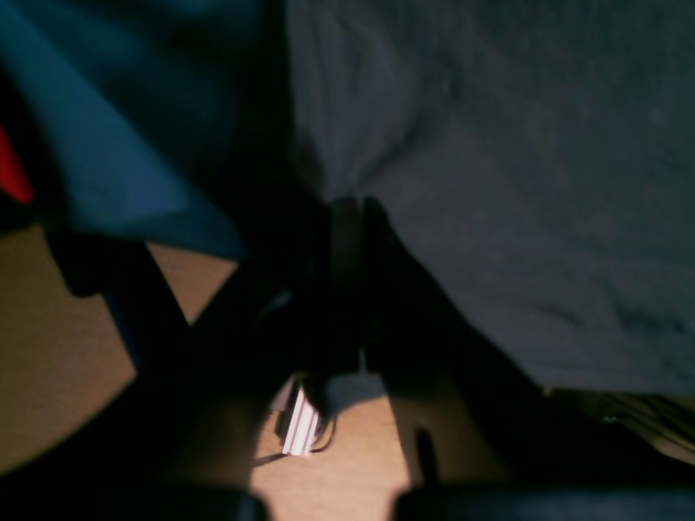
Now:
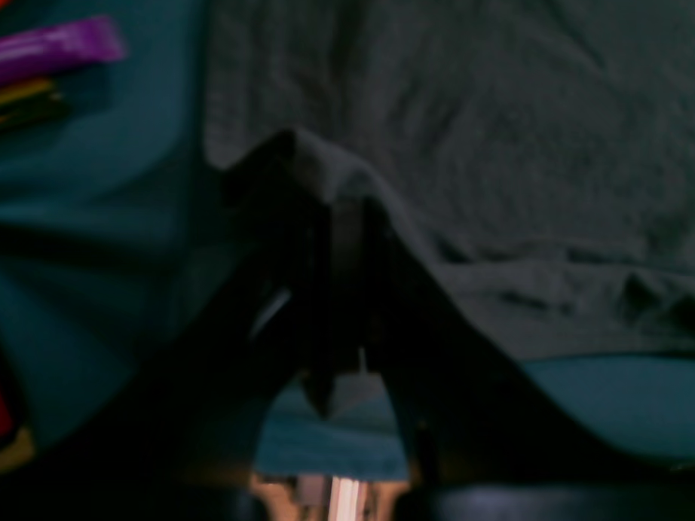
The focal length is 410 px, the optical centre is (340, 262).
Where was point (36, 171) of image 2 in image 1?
out of view
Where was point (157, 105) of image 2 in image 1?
out of view
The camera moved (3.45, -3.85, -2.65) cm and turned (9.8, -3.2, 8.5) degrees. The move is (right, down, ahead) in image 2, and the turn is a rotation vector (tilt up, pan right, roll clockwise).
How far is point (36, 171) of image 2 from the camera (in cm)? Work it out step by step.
Same point in image 1: out of view, so can't triangulate
Depth by eye: about 15.4 cm
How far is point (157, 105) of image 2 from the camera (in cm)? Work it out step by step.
Same point in image 1: out of view, so can't triangulate
Depth by eye: about 16.5 cm
